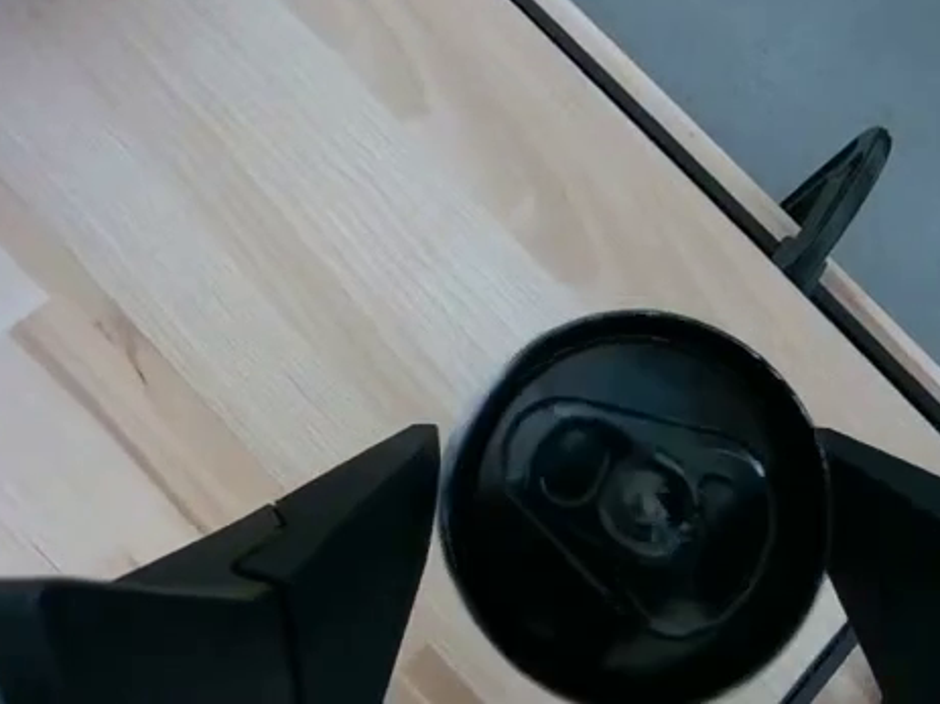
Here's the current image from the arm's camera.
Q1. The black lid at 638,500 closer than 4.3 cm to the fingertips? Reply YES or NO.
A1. YES

